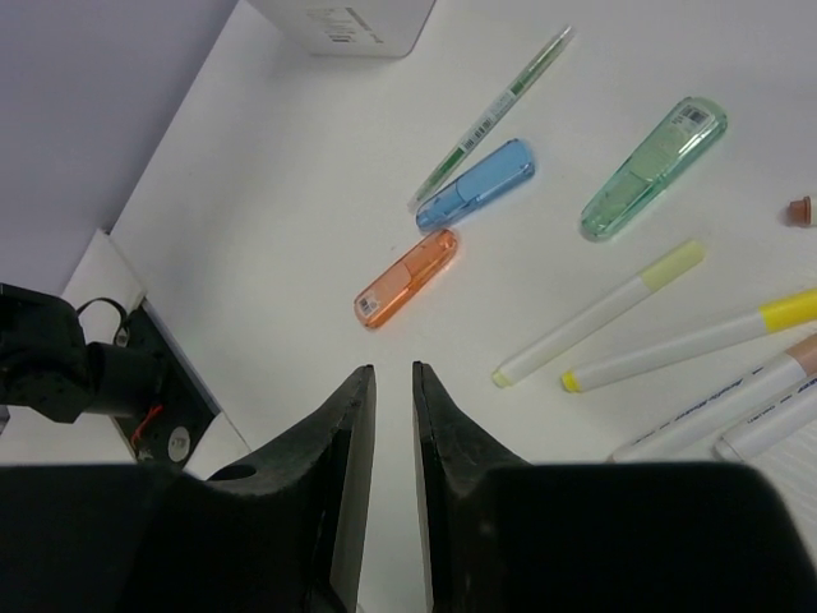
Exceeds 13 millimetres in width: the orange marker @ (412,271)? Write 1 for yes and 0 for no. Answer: 1
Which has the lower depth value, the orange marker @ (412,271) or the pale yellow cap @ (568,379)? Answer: The pale yellow cap.
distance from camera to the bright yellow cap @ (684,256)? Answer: 243 millimetres.
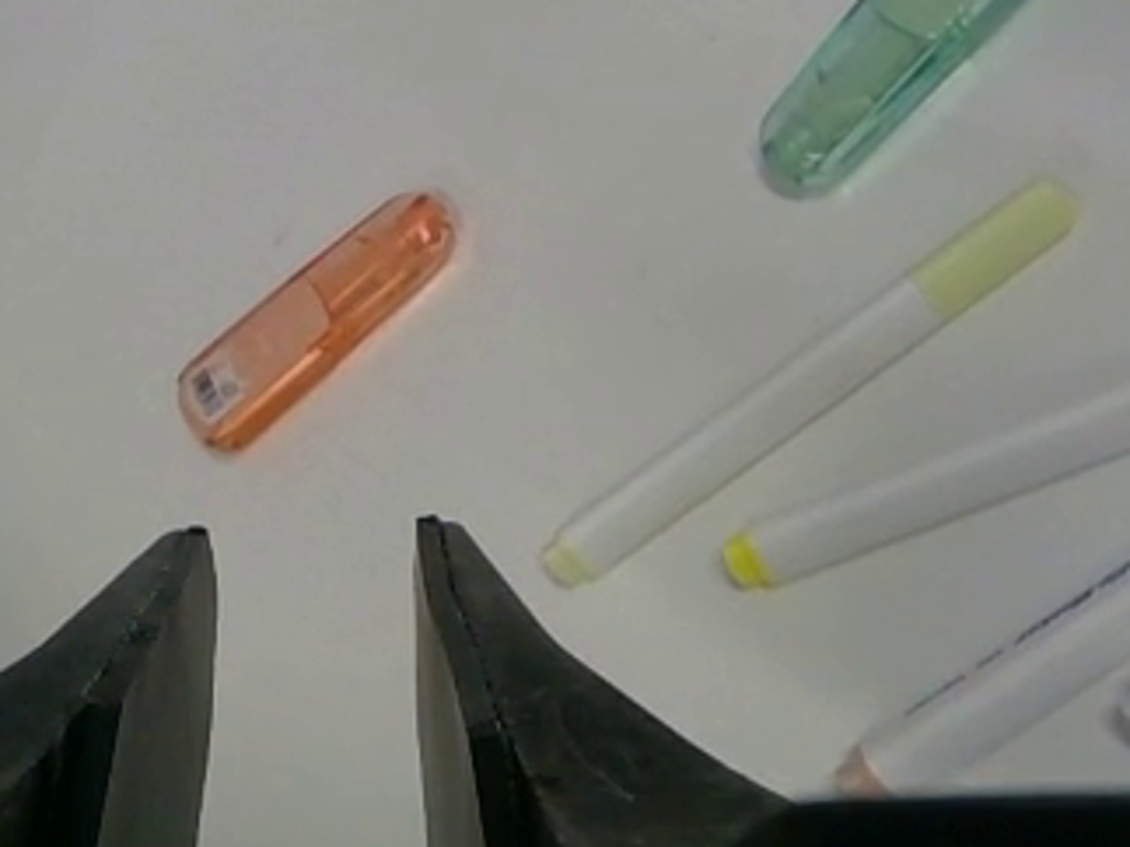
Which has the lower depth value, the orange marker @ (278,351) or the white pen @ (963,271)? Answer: The white pen.
